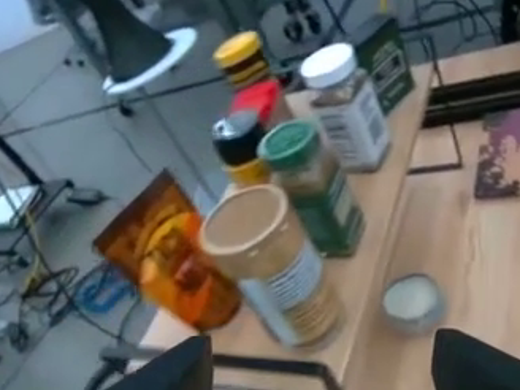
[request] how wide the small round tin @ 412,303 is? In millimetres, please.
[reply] 58mm
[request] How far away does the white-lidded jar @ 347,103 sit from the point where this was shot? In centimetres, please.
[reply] The white-lidded jar @ 347,103 sits about 41.8cm away.
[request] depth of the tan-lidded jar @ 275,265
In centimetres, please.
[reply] Depth: 29.9cm.
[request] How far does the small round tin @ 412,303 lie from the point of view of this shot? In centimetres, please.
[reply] I'd estimate 49.6cm.
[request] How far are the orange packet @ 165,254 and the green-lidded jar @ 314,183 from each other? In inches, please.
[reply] Straight line: 4.8in.
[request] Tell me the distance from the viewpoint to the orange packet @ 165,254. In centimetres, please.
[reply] That's 38.2cm.
